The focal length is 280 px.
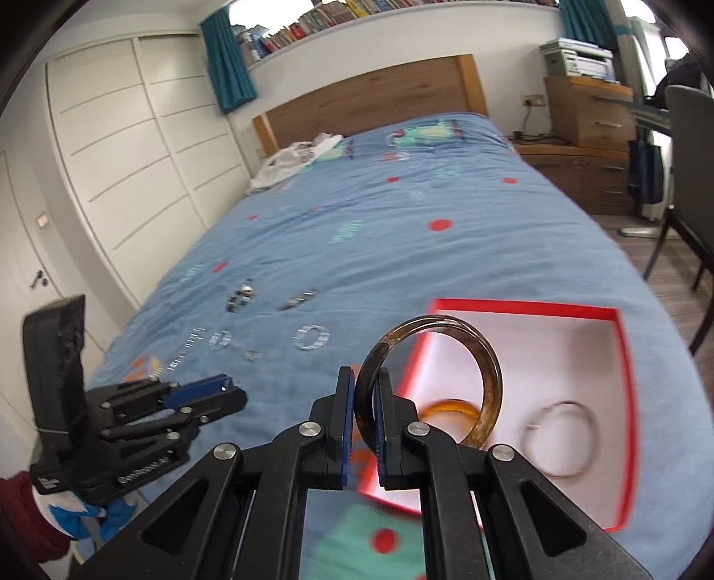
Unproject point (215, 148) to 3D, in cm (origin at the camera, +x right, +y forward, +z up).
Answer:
(-109.3, 157.3, 114.9)

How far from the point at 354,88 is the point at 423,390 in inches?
71.93

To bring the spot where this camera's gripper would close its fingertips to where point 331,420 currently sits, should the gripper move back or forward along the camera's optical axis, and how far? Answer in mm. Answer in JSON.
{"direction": "back", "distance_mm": 44}

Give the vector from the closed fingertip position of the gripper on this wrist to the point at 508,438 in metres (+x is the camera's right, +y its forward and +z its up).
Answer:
(0.121, 0.060, -0.077)

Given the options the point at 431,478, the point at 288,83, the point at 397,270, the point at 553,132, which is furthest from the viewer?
the point at 288,83

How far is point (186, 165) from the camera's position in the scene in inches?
52.55

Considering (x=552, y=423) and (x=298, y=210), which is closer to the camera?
(x=552, y=423)

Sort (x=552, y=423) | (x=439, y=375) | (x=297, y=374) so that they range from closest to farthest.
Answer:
1. (x=552, y=423)
2. (x=439, y=375)
3. (x=297, y=374)

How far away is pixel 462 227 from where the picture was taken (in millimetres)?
456

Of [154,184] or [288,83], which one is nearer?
[154,184]

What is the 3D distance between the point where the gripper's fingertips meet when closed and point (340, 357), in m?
0.190

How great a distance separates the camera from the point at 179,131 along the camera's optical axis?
122.8 centimetres

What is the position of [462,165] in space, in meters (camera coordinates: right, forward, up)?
(0.317, 0.758, 0.444)

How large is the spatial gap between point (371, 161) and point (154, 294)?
102.1cm

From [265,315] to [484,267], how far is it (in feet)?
1.116

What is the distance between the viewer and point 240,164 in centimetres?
185.4

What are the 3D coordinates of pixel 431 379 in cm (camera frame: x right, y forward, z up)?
(6.7, 25.9, -7.5)

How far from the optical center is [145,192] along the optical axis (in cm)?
107.4

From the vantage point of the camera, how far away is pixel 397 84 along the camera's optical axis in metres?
1.281

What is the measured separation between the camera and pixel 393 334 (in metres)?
0.119

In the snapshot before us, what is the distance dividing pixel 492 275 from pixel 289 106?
6.237 ft

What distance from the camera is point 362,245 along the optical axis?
1.677 feet

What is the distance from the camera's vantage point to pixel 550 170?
1.127 metres

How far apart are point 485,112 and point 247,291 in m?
1.685

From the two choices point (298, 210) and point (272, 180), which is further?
point (272, 180)

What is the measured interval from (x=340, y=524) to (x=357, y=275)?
0.345 metres

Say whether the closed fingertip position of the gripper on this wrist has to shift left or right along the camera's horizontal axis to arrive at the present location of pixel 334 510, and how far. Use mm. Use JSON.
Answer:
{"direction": "left", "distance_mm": 26}
